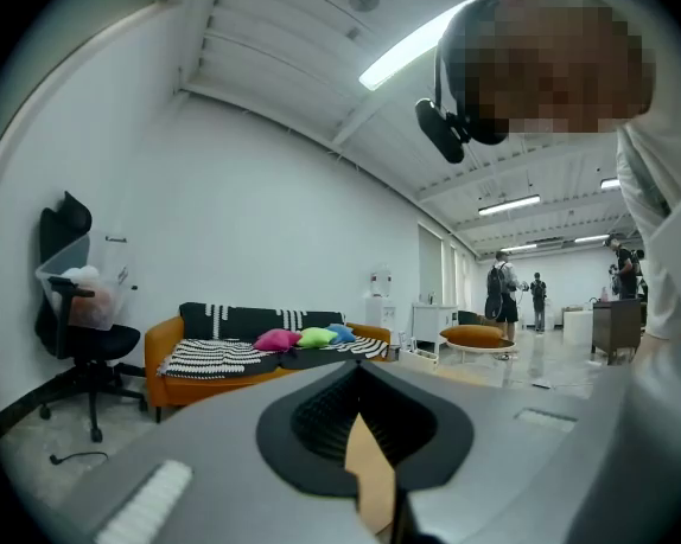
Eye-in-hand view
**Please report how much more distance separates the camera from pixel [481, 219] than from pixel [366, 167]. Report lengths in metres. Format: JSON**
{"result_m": 1.23}

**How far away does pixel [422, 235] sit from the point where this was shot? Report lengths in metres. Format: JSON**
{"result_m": 3.60}

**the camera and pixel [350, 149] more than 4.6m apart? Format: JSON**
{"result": false}

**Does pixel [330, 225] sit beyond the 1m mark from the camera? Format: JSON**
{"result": true}

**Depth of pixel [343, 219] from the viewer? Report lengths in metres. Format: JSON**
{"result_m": 2.25}

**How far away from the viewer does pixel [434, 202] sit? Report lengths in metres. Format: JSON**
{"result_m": 3.35}

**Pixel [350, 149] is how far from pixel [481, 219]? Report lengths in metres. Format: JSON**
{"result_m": 3.67}

